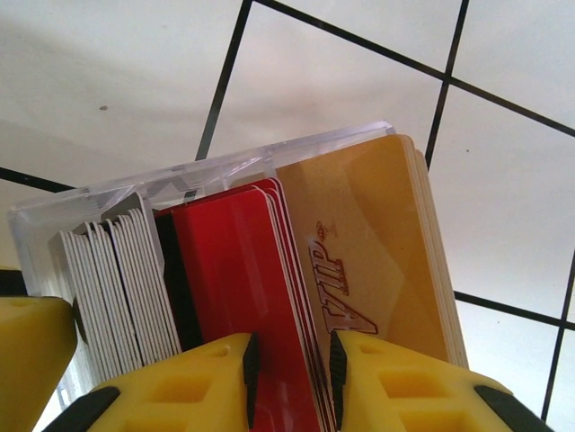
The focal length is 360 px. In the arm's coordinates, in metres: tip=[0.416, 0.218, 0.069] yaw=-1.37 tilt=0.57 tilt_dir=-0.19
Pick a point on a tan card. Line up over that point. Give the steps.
Tan card: pixel (368, 270)
Going straight down, the gripper lands at: (295, 351)
Gap right in the image ≈ 0.018 m
Gap up in the image ≈ 0.021 m
Image right, in the arm's axes = (cos(yaw), sin(yaw)) = (cos(-1.37), sin(-1.37)) = (0.199, -0.980)
Image up, in the arm's axes = (-sin(yaw), cos(yaw)) = (0.980, 0.199)
Move = gap right × image right + gap up × image up = 0.018 × (0.199, -0.980) + 0.021 × (0.980, 0.199) = (0.024, -0.013) m
Target = tip + move = (0.416, 0.218) + (0.024, -0.013) = (0.440, 0.205) m
Length of the move = √(0.024² + (-0.013)²) = 0.027 m
Lined up already (within 0.02 m)? 0.027 ≥ 0.02, so no
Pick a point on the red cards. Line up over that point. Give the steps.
Red cards: pixel (234, 297)
Going straight down, the gripper lands at: (295, 351)
Gap right in the image ≈ -0.015 m
Gap up in the image ≈ 0.014 m
Image right, in the arm's axes = (cos(yaw), sin(yaw)) = (cos(-1.37), sin(-1.37)) = (0.199, -0.980)
Image up, in the arm's axes = (-sin(yaw), cos(yaw)) = (0.980, 0.199)
Move = gap right × image right + gap up × image up = -0.015 × (0.199, -0.980) + 0.014 × (0.980, 0.199) = (0.011, 0.017) m
Target = tip + move = (0.416, 0.218) + (0.011, 0.017) = (0.427, 0.235) m
Length of the move = √(0.011² + 0.017²) = 0.02025 m
Lined up already (within 0.02 m)? 0.02025 ≥ 0.02, so no
